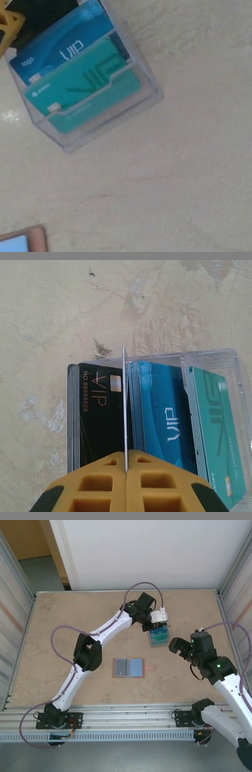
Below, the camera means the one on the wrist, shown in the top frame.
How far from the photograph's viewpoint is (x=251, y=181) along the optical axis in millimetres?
263

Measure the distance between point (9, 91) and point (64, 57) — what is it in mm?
109

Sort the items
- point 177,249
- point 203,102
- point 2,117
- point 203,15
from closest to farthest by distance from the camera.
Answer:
1. point 177,249
2. point 203,102
3. point 203,15
4. point 2,117

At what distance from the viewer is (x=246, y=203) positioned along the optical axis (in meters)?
0.260

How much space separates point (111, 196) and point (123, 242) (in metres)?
0.040

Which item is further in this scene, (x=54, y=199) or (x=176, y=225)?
(x=54, y=199)

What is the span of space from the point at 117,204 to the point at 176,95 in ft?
0.349

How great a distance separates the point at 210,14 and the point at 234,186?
0.150m

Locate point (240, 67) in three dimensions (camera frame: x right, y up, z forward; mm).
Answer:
(93, 48, 289)

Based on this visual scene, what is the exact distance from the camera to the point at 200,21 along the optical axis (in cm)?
31.3

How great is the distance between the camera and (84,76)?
297 mm

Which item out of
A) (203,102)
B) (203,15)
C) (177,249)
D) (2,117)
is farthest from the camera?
(2,117)

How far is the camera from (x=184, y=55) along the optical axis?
311 millimetres

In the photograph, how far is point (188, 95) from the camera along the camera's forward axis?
0.983ft

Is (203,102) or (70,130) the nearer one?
(203,102)

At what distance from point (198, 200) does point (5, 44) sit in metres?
0.188

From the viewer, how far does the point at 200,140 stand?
286 mm

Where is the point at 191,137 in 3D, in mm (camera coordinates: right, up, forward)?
(53, -9, 289)

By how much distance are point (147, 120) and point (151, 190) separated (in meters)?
0.061

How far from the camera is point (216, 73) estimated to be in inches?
11.62

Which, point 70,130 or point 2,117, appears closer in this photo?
point 70,130

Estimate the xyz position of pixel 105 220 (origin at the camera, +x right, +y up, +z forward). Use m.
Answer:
(-0.018, -0.082, 0.299)

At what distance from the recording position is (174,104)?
0.303 metres
